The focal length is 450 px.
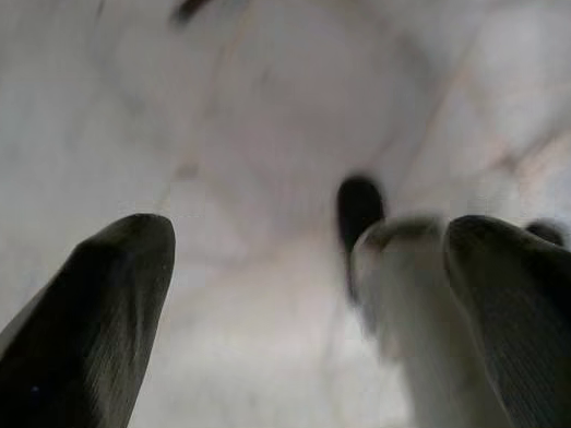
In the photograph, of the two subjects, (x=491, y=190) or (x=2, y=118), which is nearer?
(x=491, y=190)

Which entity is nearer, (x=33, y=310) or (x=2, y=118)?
(x=33, y=310)

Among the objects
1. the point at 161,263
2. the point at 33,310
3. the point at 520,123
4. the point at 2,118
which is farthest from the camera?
the point at 2,118

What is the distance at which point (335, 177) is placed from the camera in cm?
65.2

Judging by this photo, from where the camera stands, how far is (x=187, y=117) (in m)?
0.662

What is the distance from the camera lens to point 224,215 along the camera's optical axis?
667 millimetres

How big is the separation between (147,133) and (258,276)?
0.276 metres

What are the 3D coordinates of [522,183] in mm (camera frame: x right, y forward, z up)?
(340, 638, 43)

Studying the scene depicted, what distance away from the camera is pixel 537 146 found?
63.3cm

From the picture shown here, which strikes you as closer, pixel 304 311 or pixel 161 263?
pixel 161 263

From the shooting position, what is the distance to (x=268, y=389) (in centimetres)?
68.9

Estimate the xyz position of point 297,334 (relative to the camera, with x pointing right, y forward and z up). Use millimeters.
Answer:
(18, 676, -181)

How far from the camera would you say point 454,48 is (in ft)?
2.071

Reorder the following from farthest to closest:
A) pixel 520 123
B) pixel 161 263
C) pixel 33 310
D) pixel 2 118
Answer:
1. pixel 2 118
2. pixel 520 123
3. pixel 161 263
4. pixel 33 310

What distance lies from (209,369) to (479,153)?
0.518m

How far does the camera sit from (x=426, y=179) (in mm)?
645

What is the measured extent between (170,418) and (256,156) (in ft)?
1.421

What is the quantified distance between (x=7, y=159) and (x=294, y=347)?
0.616 meters

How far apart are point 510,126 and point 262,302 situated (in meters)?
0.443

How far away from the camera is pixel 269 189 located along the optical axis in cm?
65.9

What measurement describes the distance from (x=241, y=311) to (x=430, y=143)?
0.374 metres

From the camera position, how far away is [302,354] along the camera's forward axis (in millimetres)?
679

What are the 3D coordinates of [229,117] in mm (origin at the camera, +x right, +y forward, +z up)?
(-82, 654, 143)
